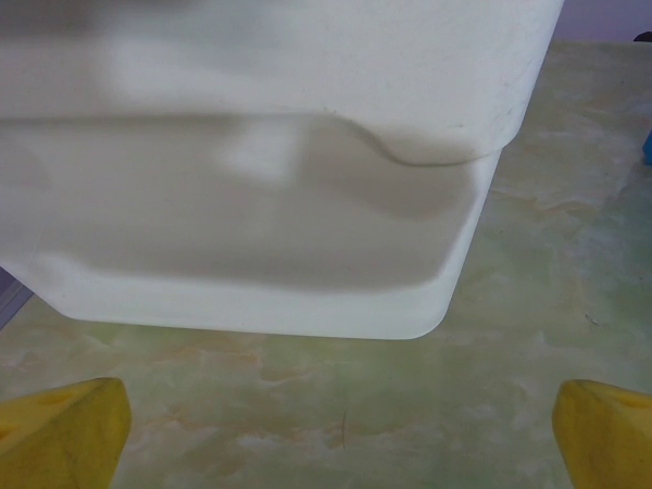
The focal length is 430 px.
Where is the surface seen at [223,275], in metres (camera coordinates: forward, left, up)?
(0.154, 0.037, -0.011)

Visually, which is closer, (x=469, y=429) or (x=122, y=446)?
(x=122, y=446)

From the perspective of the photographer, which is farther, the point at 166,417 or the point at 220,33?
the point at 166,417

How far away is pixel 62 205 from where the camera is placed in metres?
0.132

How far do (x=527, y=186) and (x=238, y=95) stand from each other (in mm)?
203

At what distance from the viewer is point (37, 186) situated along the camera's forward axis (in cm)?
12.6

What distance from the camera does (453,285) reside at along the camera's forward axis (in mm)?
157

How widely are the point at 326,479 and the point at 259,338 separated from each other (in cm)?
6.7

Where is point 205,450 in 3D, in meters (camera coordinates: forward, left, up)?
(0.163, 0.046, -0.079)

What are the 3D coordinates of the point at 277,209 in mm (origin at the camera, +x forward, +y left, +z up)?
(121, 14, 10)

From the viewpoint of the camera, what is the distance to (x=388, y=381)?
17.4 cm

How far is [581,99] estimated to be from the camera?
0.298m

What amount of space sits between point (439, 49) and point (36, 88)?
3.46 inches

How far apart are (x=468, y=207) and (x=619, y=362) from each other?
0.110 metres

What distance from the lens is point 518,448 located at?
15.2cm

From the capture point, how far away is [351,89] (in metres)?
0.087

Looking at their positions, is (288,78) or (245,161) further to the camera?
(245,161)

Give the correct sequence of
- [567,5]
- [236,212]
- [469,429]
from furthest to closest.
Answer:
[567,5] > [469,429] > [236,212]

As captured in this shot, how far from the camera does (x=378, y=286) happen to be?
0.487 ft

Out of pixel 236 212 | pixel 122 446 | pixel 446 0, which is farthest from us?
pixel 236 212

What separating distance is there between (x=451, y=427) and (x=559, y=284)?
0.088m

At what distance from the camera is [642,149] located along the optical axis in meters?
0.249

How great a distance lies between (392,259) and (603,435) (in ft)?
0.236
